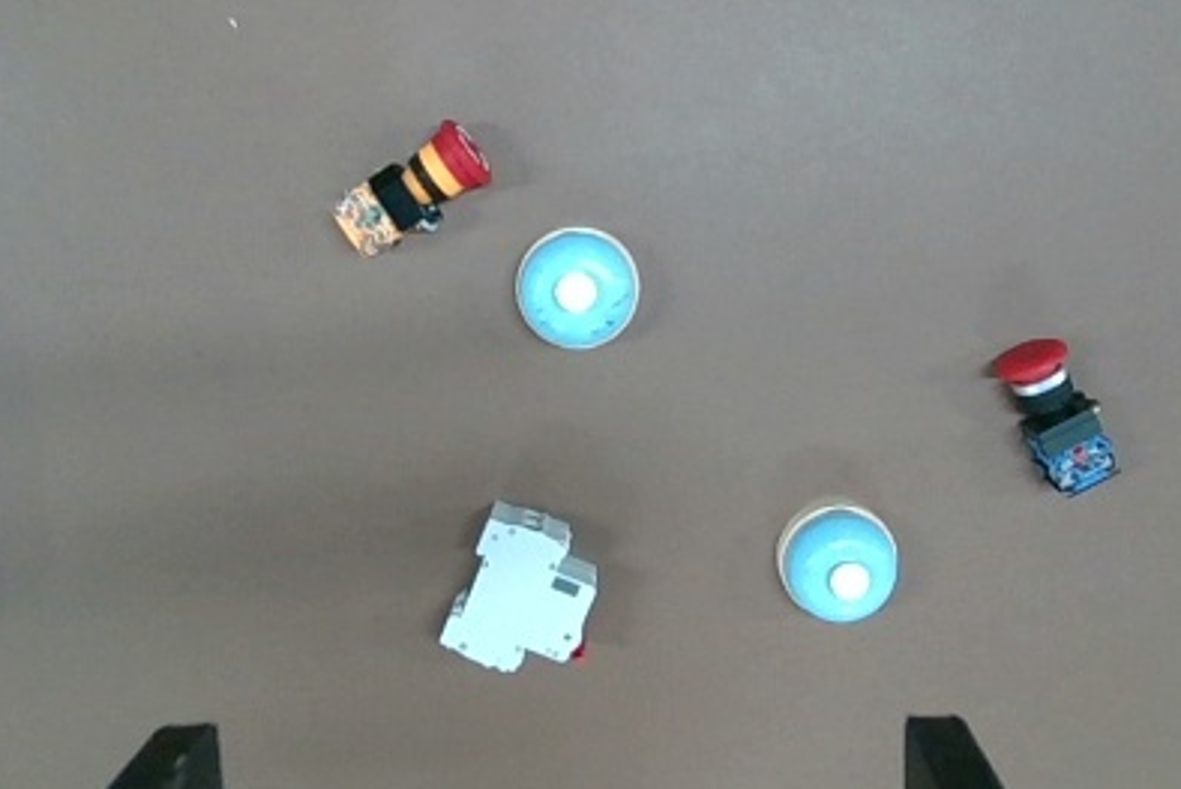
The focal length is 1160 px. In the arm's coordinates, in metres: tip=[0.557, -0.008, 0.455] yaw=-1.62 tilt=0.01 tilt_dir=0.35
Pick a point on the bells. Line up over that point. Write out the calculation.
Bells: at (580, 289)
Spot straight below the gripper: (613, 338)
Gap right in the image ~ -0.016 m
Gap up in the image ~ 0.029 m
Image right, in the arm's axes = (cos(yaw), sin(yaw)) = (cos(-1.62), sin(-1.62)) = (-0.049, -0.999)
Image up, in the arm's axes = (-sin(yaw), cos(yaw)) = (0.999, -0.049)
Move = gap right * image right + gap up * image up = -0.016 * (-0.049, -0.999) + 0.029 * (0.999, -0.049) = (0.030, 0.015) m
Goal = tip + move = (0.557, -0.008) + (0.030, 0.015) = (0.587, 0.007) m
Distance to move = sqrt(0.030**2 + 0.015**2) = 0.034 m
Lined up before the move (within 0.02 m)? 0.034 >= 0.02, so no
